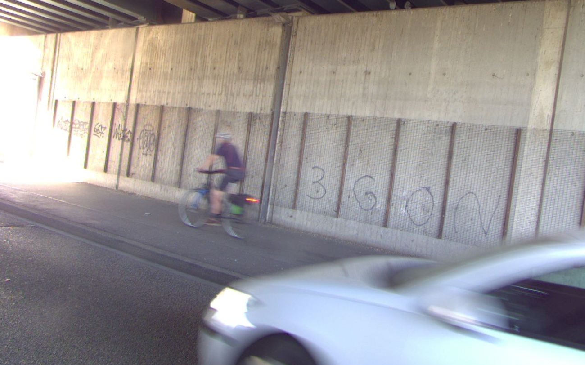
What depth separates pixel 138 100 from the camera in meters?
12.8

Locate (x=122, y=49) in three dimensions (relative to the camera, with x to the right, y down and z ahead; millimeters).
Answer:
(-4947, -3752, 13342)

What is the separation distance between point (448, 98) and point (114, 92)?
9.96 m

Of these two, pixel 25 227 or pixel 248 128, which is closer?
pixel 25 227

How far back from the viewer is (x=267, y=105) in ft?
33.1

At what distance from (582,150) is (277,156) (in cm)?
587

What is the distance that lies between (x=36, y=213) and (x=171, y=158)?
3.88 metres

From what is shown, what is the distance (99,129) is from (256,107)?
605cm

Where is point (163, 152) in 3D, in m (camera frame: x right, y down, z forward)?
(-3.42, -0.78, 12.06)

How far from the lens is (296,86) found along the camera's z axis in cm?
968

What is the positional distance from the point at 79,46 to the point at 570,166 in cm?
1426

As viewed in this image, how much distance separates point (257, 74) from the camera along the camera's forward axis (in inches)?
408

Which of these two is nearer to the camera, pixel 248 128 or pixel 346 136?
pixel 346 136

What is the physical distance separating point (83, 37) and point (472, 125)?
12.5 metres

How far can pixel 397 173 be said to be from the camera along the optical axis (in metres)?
8.25

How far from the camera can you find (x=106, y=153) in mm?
13465

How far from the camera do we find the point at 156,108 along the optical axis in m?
12.3

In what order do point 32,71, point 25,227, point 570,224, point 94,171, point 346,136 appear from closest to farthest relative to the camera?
1. point 570,224
2. point 25,227
3. point 346,136
4. point 94,171
5. point 32,71

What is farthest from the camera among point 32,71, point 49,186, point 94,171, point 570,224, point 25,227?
point 32,71

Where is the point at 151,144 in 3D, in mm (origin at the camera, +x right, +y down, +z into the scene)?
(-3795, -992, 12363)

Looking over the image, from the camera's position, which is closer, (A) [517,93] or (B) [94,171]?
(A) [517,93]

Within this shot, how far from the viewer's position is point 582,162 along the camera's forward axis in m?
6.53

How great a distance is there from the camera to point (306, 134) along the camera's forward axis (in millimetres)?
9437
